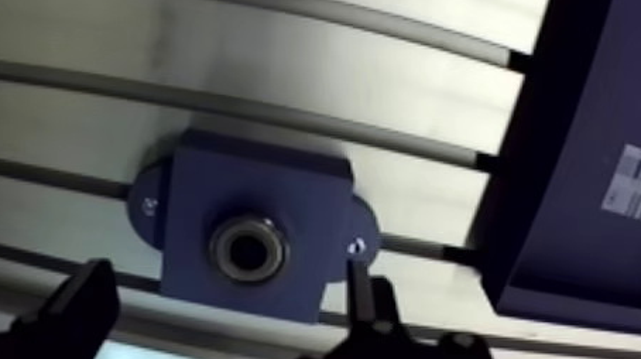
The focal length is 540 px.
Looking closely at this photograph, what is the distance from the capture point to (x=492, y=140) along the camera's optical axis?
0.24m

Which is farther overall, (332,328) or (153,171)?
(332,328)

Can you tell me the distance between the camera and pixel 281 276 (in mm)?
235

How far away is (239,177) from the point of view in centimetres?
21.9

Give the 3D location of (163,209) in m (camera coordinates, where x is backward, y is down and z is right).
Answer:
(-0.238, 0.013, -0.071)

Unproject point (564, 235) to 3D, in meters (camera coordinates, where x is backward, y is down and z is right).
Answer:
(-0.254, 0.027, 0.123)

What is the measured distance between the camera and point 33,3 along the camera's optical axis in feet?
0.69

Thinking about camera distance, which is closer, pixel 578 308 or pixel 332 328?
pixel 578 308

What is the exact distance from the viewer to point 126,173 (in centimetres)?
24.3

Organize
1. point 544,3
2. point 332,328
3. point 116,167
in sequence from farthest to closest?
point 332,328 > point 116,167 > point 544,3

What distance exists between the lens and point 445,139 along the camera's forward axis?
24.0cm

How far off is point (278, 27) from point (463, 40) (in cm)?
8.2

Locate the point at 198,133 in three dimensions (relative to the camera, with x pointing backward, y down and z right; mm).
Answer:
(-229, -20, -53)

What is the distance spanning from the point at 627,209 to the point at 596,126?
5.3cm

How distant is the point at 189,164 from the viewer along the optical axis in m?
0.22

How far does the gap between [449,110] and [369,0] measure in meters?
0.06

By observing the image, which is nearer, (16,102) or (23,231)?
(16,102)

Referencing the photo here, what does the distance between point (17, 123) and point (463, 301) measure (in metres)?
0.24

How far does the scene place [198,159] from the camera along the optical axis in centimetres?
21.6

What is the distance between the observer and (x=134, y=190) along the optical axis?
235mm

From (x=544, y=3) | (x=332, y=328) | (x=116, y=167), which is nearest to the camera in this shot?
(x=544, y=3)

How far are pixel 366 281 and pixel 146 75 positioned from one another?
140 mm

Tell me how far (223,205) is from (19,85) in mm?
117
